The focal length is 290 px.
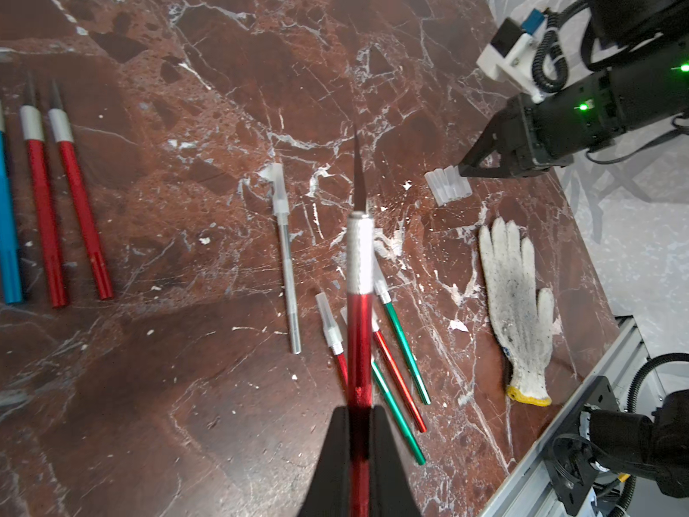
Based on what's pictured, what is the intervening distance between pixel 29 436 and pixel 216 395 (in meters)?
0.085

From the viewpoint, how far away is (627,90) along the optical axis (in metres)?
0.213

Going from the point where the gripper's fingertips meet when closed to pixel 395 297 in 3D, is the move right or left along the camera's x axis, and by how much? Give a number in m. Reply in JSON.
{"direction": "right", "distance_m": 0.045}

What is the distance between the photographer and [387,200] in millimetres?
309

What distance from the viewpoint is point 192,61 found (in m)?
0.243

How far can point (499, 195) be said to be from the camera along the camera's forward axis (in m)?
0.421

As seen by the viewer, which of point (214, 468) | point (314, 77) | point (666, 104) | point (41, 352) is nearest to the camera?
point (41, 352)

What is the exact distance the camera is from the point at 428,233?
0.327 m

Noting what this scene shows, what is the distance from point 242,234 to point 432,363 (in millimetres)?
210

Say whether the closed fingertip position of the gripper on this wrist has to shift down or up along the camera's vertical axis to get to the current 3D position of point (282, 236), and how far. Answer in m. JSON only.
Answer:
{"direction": "up", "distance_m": 0.066}

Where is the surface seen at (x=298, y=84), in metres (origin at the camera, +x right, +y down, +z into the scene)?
(-0.045, -0.162, 0.291)

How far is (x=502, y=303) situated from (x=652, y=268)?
408 millimetres

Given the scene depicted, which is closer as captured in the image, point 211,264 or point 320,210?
point 211,264

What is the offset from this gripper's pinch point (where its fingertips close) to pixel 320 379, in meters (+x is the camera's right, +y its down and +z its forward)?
(-0.023, 0.038, 0.132)

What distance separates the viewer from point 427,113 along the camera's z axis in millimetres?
383

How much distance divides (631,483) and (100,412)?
1.963ft

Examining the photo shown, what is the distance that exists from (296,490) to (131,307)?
0.155m

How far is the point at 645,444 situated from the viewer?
11.86 inches

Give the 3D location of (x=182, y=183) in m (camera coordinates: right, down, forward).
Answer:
(-0.117, -0.051, 0.216)

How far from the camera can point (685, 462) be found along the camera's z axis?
26.2 centimetres

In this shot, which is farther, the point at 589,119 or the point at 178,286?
the point at 589,119

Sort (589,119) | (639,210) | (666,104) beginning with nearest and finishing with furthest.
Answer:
(666,104) < (589,119) < (639,210)

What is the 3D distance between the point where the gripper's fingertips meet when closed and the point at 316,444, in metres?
0.143

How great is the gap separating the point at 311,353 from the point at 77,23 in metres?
0.275

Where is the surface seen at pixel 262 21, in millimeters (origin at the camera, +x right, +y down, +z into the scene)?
(-80, -219, 288)

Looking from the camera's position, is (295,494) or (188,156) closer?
(295,494)

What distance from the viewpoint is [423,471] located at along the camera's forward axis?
249 millimetres
